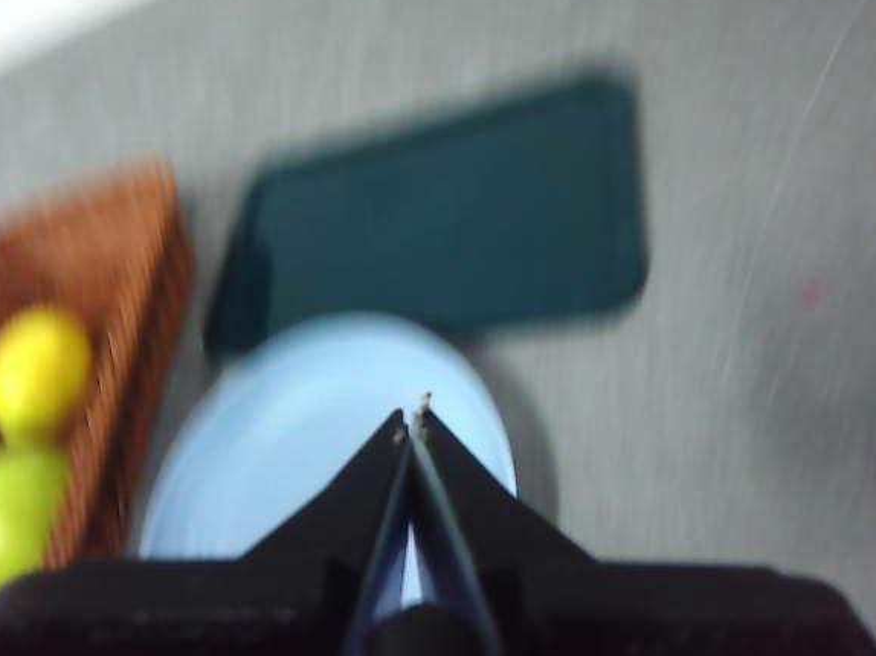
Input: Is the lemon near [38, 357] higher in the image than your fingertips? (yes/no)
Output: Yes.
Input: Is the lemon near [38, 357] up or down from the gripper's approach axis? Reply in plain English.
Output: For pointing at the lemon near [38, 357], the required vertical shift in the gripper's own frame is down.
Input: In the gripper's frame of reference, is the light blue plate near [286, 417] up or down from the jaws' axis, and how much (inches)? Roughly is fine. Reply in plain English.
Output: The up/down move of the end effector in its own frame that lines it up with the light blue plate near [286, 417] is 5 in down.
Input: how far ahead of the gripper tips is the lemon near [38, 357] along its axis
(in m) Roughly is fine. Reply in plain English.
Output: Only counting the approach direction, the lemon near [38, 357] is forward of the fingertip plane by 0.26 m.
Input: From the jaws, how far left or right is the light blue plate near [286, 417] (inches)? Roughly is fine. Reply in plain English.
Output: The arm's lateral step to align the jaws with the light blue plate near [286, 417] is 3 in left.
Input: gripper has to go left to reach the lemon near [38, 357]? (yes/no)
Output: Yes
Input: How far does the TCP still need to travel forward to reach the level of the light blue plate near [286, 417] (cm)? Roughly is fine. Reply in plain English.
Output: The fingertips would draw level with the light blue plate near [286, 417] after a forward move of 22 cm.
